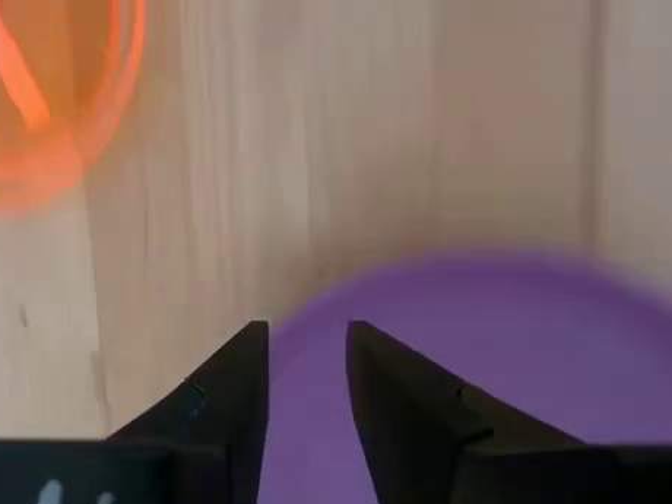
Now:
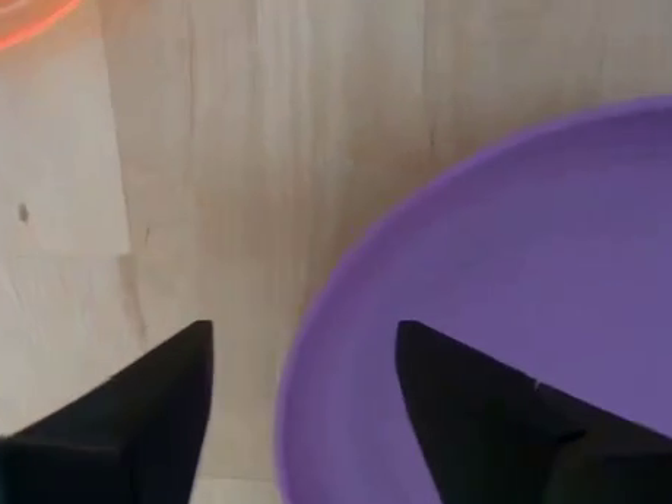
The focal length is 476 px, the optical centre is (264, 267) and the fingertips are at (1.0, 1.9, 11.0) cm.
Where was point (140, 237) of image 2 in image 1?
[108, 338]
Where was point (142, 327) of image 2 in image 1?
[108, 409]
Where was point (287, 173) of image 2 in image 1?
[216, 291]
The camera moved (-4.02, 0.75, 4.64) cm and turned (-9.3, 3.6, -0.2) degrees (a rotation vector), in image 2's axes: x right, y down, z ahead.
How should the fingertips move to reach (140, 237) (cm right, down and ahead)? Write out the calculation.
Same point in image 1: (108, 338)
Lens distortion: small
Corrected for the turn = (108, 338) rotated by (9.3, -3.6, 0.2) degrees = (76, 260)
Parallax in x = 76 - 140 = -64 px
Pixels from centre = 76 - 264 = -188 px
Depth = (focal length · move right - pixels from centre · move ahead) / parallax = (476 · (-4.02) - (-188) · 4.64) / (-64) = (-1913.52 - (-872.32)) / (-64) = -1041.2 / (-64) = 16.3 cm
Right of the camera = (x - centre x) · depth / focal length = (140 - 264) · 16.3 / 476 = -4.2 cm
Down from the camera = (y - centre y) · depth / focal length = (237 - 267) · 16.3 / 476 = -1.0 cm
From the fingertips = (right, down, depth) - fingertips = (-4.2, -1.0, 16.3) - (1.0, 1.9, 11.0) = (-5.2, -2.9, 5.3) cm
If I closed now, would that point be between the fingertips? no
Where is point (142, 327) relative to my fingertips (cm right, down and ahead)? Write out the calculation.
Same point in image 1: (108, 409)
Lens distortion: small
Corrected for the turn = (108, 409) rotated by (9.3, -3.6, 0.2) degrees = (80, 330)
Parallax in x = 80 - 142 = -62 px
Pixels from centre = 80 - 264 = -184 px
Depth = (focal length · move right - pixels from centre · move ahead) / parallax = (476 · (-4.02) - (-184) · 4.64) / (-62) = (-1913.52 - (-853.76)) / (-62) = -1059.76 / (-62) = 17.1 cm
Right of the camera = (x - centre x) · depth / focal length = (142 - 264) · 17.1 / 476 = -4.4 cm
Down from the camera = (y - centre y) · depth / focal length = (327 - 267) · 17.1 / 476 = 2.2 cm
From the fingertips = (right, down, depth) - fingertips = (-4.4, 2.2, 17.1) - (1.0, 1.9, 11.0) = (-5.4, 0.3, 6.1) cm
If I closed now, would that point be between the fingertips? no
